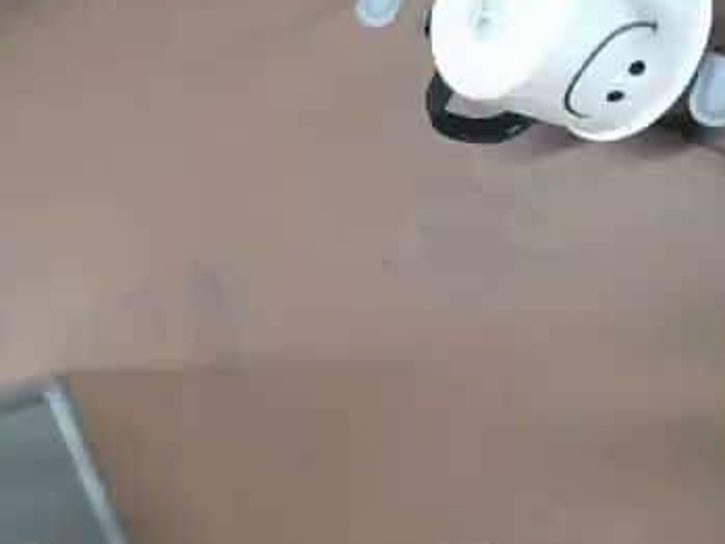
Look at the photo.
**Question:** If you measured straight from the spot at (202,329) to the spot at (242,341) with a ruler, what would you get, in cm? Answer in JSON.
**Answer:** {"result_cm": 3.8}

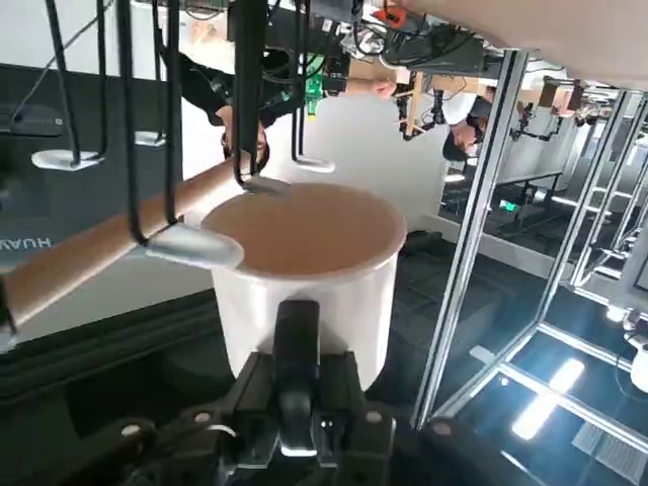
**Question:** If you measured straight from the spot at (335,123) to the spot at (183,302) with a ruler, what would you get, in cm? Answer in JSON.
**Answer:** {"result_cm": 290.0}

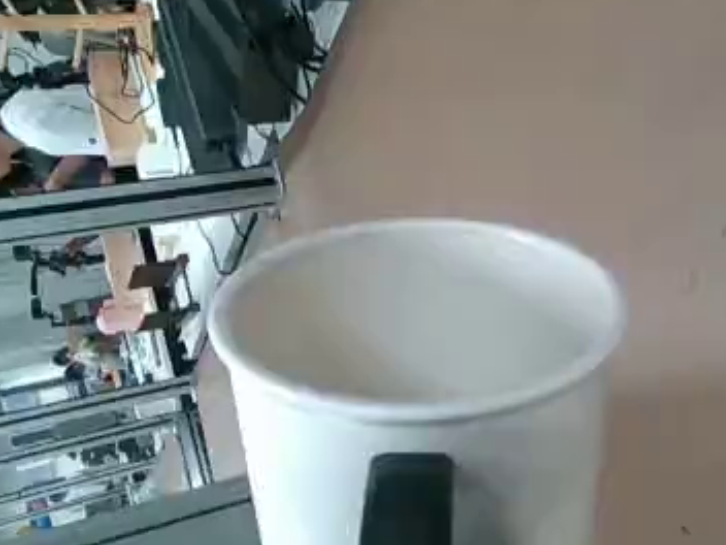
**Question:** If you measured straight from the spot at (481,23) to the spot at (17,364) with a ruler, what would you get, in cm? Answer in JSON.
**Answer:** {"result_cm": 659.5}

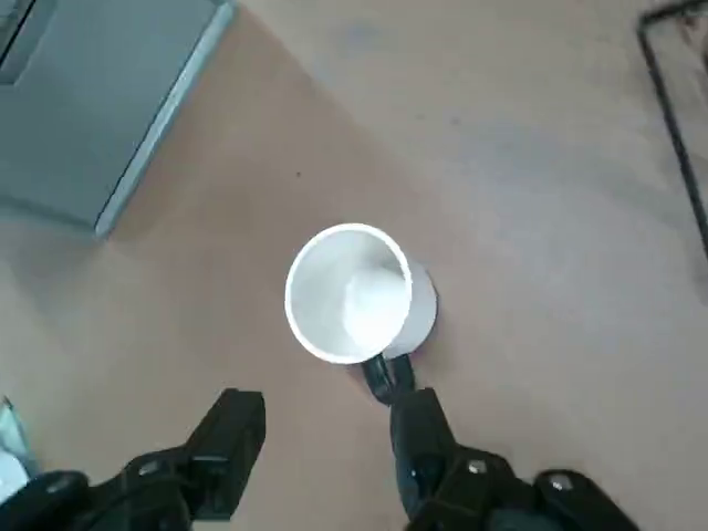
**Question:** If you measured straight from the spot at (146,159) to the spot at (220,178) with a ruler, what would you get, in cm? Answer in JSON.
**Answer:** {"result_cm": 12.5}

